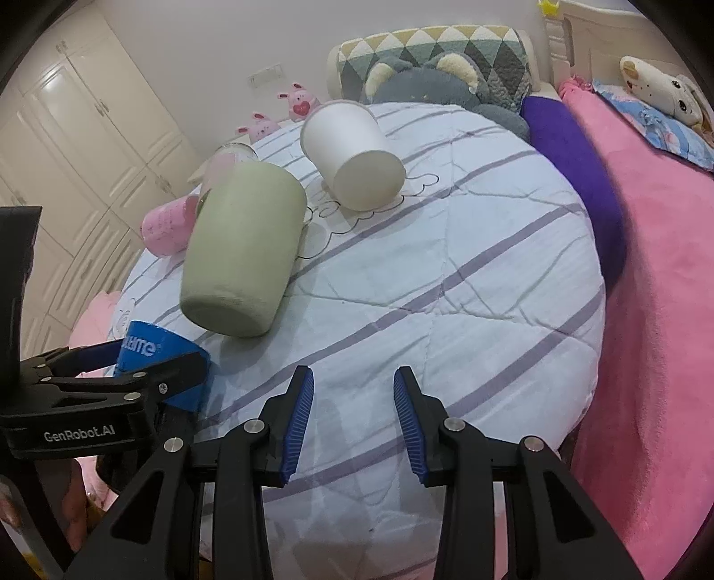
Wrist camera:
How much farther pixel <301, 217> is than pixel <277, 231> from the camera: 28 mm.
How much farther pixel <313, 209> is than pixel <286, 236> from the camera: 57 mm.
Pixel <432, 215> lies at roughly 174 mm from the camera.
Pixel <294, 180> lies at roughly 178 mm from the camera.
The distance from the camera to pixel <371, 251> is 175 mm.
